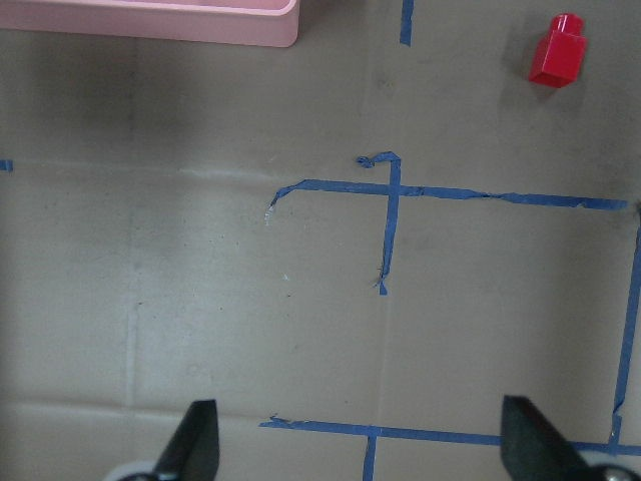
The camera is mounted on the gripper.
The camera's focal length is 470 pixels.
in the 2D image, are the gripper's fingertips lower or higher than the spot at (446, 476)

Higher

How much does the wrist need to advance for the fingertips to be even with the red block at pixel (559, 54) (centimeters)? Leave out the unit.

25.9

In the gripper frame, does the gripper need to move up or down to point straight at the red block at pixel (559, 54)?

up

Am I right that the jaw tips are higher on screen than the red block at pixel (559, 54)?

No

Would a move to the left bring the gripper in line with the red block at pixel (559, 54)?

No

